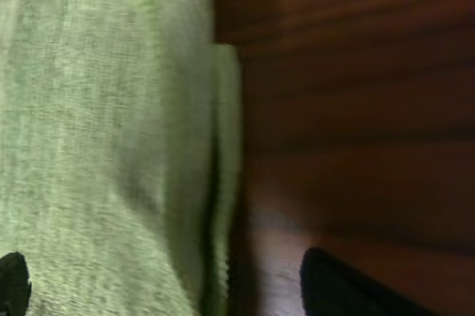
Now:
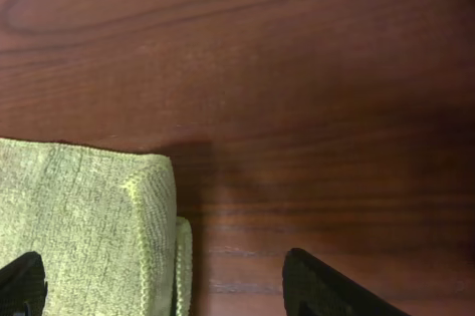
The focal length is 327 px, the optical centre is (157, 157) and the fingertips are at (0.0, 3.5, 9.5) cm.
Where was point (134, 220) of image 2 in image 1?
[148, 62]
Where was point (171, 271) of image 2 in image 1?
[208, 111]
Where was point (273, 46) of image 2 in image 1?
out of view
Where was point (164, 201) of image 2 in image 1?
out of view
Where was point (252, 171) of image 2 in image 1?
out of view
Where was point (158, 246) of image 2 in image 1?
[185, 68]
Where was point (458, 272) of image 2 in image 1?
out of view
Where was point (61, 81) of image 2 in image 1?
out of view
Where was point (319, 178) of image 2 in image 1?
out of view
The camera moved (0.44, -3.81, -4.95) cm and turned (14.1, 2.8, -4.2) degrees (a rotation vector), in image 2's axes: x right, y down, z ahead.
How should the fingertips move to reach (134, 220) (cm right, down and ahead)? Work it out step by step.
Same point in image 1: (148, 62)
Lens distortion: small
Corrected for the turn = (148, 62) rotated by (-14.1, -2.8, 4.2) degrees = (136, 144)
Parallax in y = 144 - 220 = -76 px
Pixels from centre = 144 - 157 = -13 px
Depth = (focal length · move down - pixels from centre · move ahead) / parallax = (327 · (-3.81) - (-13) · (-4.95)) / (-76) = (-1245.87 - 64.35) / (-76) = -1310.22 / (-76) = 17.2 cm
Right of the camera = (x - centre x) · depth / focal length = (134 - 157) · 17.2 / 327 = -1.2 cm
Down from the camera = (y - centre y) · depth / focal length = (220 - 157) · 17.2 / 327 = 3.3 cm
Offset = (right, down, depth) - fingertips = (-1.2, 3.3, 17.2) - (0.0, 3.5, 9.5) = (-1.2, -0.2, 7.7) cm
Is that point where the fingertips would close? no
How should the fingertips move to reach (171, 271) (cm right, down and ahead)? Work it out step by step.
Same point in image 1: (208, 111)
Lens distortion: small
Corrected for the turn = (208, 111) rotated by (-14.1, -2.8, 4.2) degrees = (192, 195)
Parallax in y = 195 - 271 = -76 px
Pixels from centre = 195 - 157 = 38 px
Depth = (focal length · move down - pixels from centre · move ahead) / parallax = (327 · (-3.81) - 38 · (-4.95)) / (-76) = (-1245.87 - (-188.1)) / (-76) = -1057.77 / (-76) = 13.9 cm
Right of the camera = (x - centre x) · depth / focal length = (171 - 157) · 13.9 / 327 = 0.6 cm
Down from the camera = (y - centre y) · depth / focal length = (271 - 157) · 13.9 / 327 = 4.8 cm
Offset = (right, down, depth) - fingertips = (0.6, 4.8, 13.9) - (0.0, 3.5, 9.5) = (0.6, 1.3, 4.4) cm
Is that point where the fingertips would close? no
